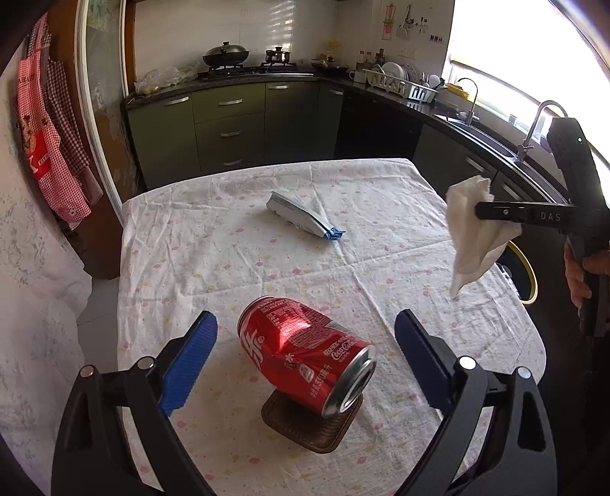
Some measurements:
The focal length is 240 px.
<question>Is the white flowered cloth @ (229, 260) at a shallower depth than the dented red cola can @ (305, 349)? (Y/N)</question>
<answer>N</answer>
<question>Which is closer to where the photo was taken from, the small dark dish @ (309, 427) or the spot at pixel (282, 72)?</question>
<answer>The small dark dish @ (309, 427)</answer>
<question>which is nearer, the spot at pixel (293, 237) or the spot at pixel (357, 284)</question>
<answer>The spot at pixel (357, 284)</answer>
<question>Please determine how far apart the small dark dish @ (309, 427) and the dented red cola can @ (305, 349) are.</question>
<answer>Roughly 71 millimetres</answer>
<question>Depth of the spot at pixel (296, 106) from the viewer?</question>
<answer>Roughly 1374 millimetres</answer>
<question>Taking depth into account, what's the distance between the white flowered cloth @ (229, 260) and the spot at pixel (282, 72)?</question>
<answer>Roughly 1537 millimetres</answer>
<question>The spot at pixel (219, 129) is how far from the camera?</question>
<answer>Roughly 1259 millimetres</answer>
